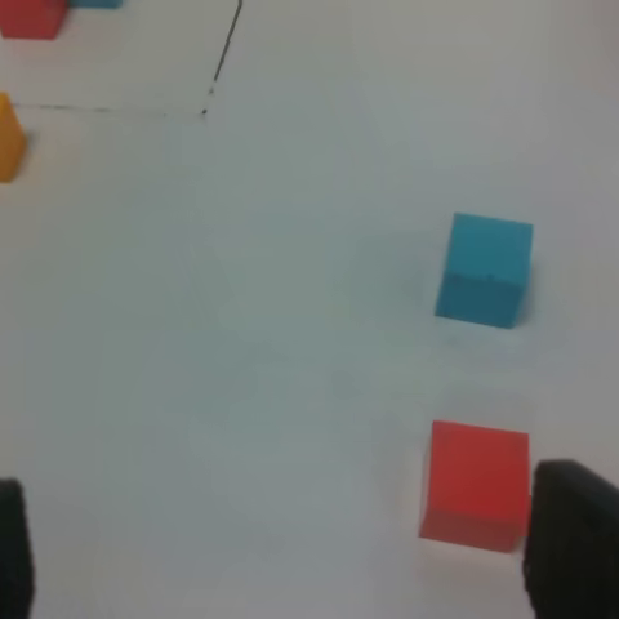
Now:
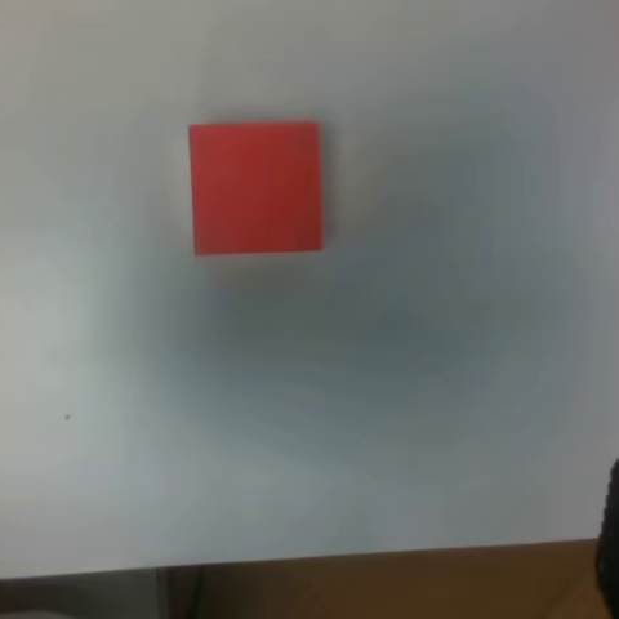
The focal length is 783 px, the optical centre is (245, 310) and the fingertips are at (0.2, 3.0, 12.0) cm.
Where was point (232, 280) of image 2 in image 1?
[443, 570]
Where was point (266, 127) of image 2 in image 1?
[489, 430]
